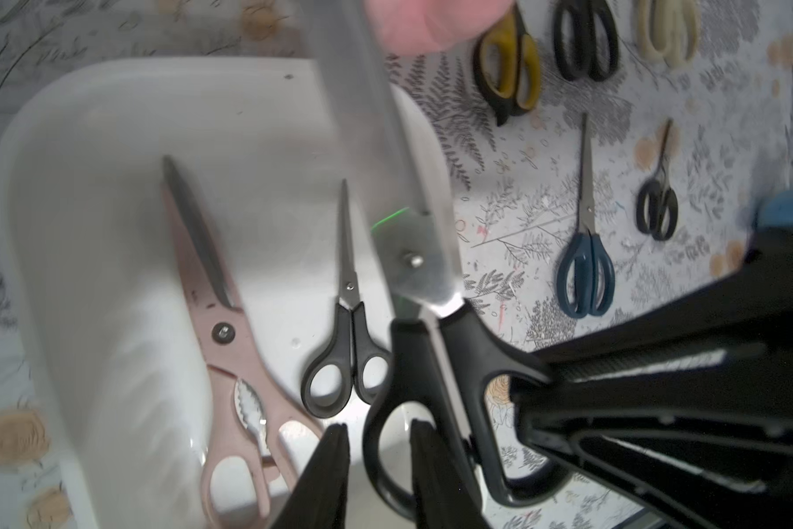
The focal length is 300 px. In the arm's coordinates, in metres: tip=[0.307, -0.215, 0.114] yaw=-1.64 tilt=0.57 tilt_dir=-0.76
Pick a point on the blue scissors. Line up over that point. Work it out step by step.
Blue scissors: at (586, 254)
Where the gripper would land: (376, 434)
Error right in the picture ≈ 0.243 m
Error up in the picture ≈ 0.053 m
Picture right, in the arm's axes = (cos(yaw), sin(yaw)) = (cos(-1.64), sin(-1.64)) = (-0.069, -0.998)
Picture up, in the arm's axes = (-sin(yaw), cos(yaw)) = (0.998, -0.069)
Move = error right × picture right + error up × picture up = 0.243 × (-0.069, -0.998) + 0.053 × (0.998, -0.069) = (0.036, -0.246) m
New position = tip + move = (0.307, -0.215) + (0.036, -0.246) = (0.343, -0.461) m
Distance to move = √(0.036² + (-0.246)²) = 0.249 m
Lined up before the move (within 0.02 m)? 0.249 ≥ 0.02, so no
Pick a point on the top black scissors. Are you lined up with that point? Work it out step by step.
Top black scissors: at (579, 63)
Where the gripper would land: (376, 434)
Error right in the picture ≈ 0.228 m
Error up in the picture ≈ 0.208 m
Picture right, in the arm's axes = (cos(yaw), sin(yaw)) = (cos(-1.64), sin(-1.64)) = (-0.069, -0.998)
Picture up, in the arm's axes = (-sin(yaw), cos(yaw)) = (0.998, -0.069)
Move = error right × picture right + error up × picture up = 0.228 × (-0.069, -0.998) + 0.208 × (0.998, -0.069) = (0.192, -0.242) m
New position = tip + move = (0.307, -0.215) + (0.192, -0.242) = (0.499, -0.457) m
Distance to move = √(0.192² + (-0.242)²) = 0.309 m
Lined up (within 0.02 m)? 0.309 ≥ 0.02, so no
